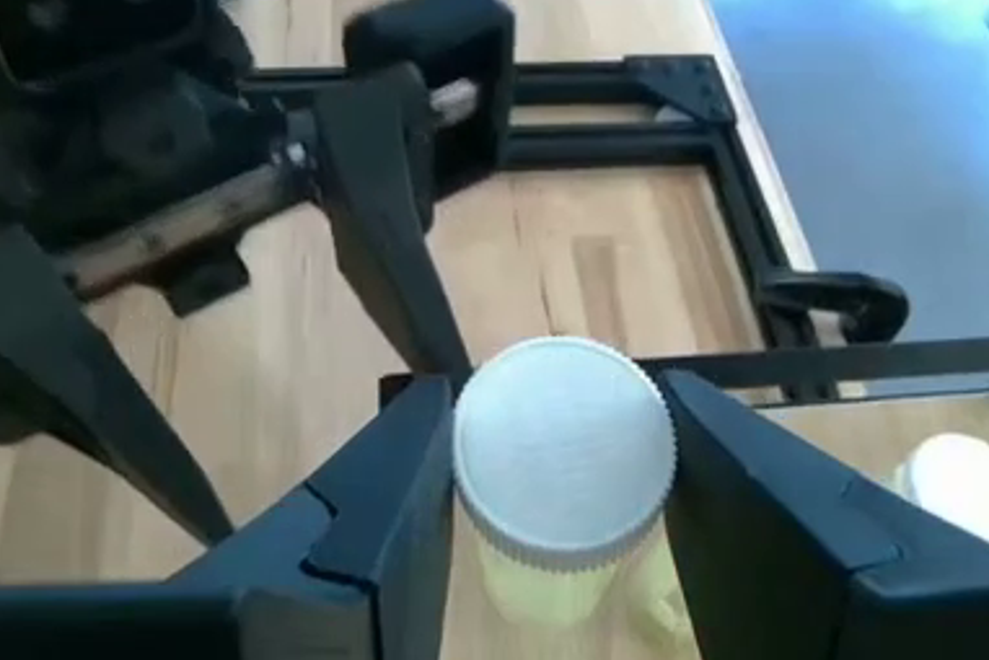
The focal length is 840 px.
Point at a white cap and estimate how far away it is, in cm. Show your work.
Location: (560, 410)
Edge pixels: (564, 337), (564, 568)
Apparent size = 568 - 337 = 231 px
Physical size ≈ 2.6 cm
Distance from the camera = focal length * physical size / apparent size = 840 * 2.6 / 231 = 9.5 cm
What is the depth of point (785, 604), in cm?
6.8
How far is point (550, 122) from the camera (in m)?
0.53
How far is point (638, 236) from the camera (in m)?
0.49
